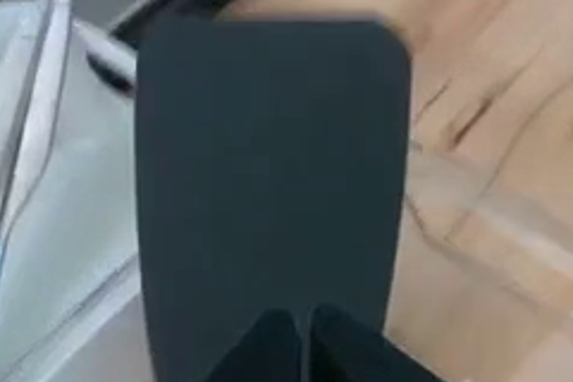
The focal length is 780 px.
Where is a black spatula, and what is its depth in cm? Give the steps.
Position in the image: (270, 96)
Opposite edges: (139, 213), (399, 213)
Apparent span = 399 - 139 = 260 px
Real span ≈ 7.3 cm
Depth = focal length * real span / apparent span = 780 * 7.3 / 260 = 21.9 cm
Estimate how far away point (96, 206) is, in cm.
34.3
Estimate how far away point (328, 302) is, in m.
0.21
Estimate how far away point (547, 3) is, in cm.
35.8
